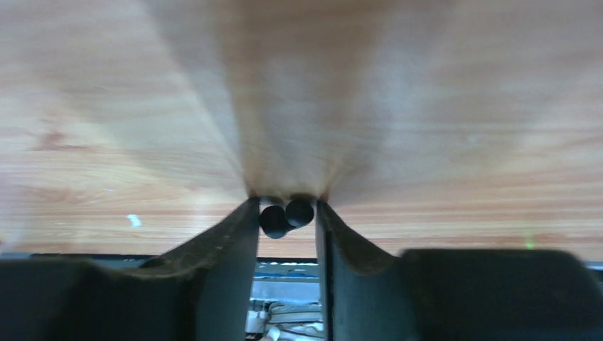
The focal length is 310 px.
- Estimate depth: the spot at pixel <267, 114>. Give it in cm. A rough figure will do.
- 9 cm.
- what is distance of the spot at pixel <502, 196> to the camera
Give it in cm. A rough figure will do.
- 13 cm.
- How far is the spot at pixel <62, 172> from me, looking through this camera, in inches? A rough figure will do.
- 5 in.
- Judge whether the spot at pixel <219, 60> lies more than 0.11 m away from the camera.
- Nope.
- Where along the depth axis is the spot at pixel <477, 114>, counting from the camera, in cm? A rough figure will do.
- 8 cm.
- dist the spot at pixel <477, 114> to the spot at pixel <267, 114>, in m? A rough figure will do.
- 0.06 m.
